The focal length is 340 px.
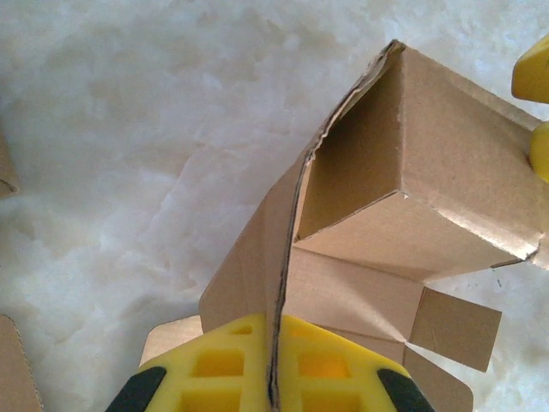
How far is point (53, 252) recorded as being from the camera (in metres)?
0.206

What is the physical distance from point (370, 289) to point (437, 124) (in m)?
0.170

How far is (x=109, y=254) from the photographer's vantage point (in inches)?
8.42

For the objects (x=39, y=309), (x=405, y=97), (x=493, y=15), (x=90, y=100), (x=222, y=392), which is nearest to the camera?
(x=222, y=392)

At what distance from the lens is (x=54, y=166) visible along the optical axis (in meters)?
0.215

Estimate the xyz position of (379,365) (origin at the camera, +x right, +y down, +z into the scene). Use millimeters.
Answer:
(21, 30, 65)

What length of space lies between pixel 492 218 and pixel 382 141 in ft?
0.116

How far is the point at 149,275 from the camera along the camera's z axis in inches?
8.59

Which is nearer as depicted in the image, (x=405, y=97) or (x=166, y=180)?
(x=405, y=97)

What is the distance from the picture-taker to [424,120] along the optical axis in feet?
0.291

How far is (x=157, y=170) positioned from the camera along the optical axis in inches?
9.13

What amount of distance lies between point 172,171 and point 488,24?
1.183ft

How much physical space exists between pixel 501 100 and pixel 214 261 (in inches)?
7.15

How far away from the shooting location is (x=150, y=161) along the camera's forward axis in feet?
0.760

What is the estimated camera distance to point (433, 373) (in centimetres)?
23.8

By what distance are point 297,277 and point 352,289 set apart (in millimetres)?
42

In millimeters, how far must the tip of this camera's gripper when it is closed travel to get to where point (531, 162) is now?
91

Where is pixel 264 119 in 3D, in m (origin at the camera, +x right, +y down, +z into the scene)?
(-0.003, -0.069, 0.261)

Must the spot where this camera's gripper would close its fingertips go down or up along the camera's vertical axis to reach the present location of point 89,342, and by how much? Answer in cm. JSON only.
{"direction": "down", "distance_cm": 4.6}

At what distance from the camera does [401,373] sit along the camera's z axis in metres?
0.062

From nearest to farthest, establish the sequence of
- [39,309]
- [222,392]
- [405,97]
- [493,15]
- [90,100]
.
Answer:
[222,392] → [405,97] → [39,309] → [90,100] → [493,15]

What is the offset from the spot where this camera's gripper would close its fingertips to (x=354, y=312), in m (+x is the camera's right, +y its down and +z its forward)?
(0.060, 0.039, 0.145)

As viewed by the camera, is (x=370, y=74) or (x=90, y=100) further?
(x=90, y=100)

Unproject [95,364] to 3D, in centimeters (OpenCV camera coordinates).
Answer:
(-10.4, 9.3, 20.1)

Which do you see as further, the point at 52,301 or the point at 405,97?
the point at 52,301

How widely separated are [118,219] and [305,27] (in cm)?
21.8

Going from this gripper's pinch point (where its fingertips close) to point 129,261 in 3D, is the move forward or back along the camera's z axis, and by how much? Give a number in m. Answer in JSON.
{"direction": "forward", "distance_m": 0.123}
